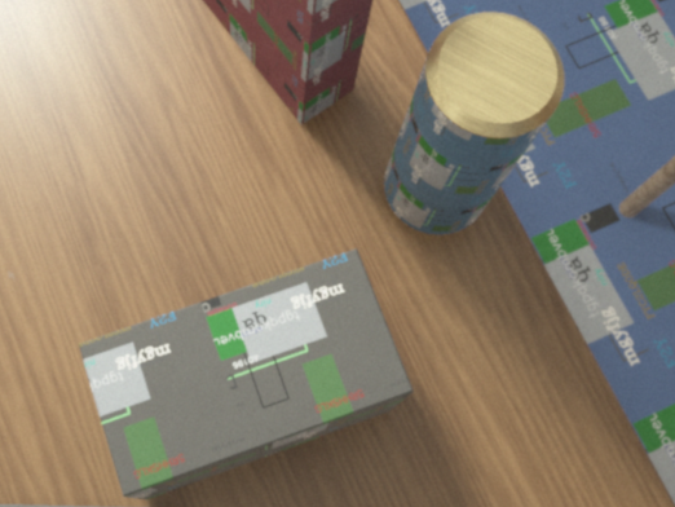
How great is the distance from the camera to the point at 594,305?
137.7 cm

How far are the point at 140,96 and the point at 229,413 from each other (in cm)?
19.7

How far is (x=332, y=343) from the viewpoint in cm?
37.7

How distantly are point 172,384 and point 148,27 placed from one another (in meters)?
0.219

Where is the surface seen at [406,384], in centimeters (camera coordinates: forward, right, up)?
(37.5, 2.8, -5.3)

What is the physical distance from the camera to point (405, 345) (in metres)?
0.457

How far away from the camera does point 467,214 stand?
0.441m

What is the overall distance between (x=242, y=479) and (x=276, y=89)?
0.199 metres

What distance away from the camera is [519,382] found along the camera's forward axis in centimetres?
45.6

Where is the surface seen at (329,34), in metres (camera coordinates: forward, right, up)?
(0.405, -0.004, 0.097)

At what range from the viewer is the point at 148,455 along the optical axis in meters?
0.359

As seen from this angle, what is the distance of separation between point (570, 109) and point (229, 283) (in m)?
1.113

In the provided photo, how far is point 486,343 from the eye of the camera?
18.12 inches

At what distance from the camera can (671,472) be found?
1.320m

